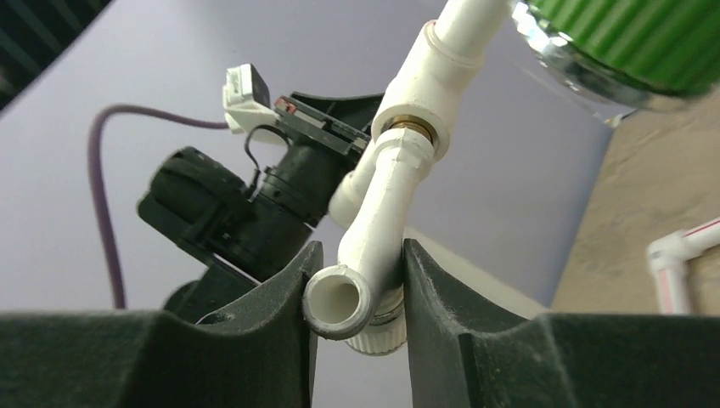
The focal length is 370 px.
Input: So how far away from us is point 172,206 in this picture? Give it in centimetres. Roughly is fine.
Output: 27 cm
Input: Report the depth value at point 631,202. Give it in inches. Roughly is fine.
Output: 22 in
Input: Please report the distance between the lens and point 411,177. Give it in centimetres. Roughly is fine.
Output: 15 cm
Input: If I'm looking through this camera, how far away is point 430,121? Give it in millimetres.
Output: 169 mm
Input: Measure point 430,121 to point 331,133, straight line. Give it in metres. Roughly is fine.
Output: 0.14 m
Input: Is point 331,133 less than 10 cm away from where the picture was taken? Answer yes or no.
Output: No
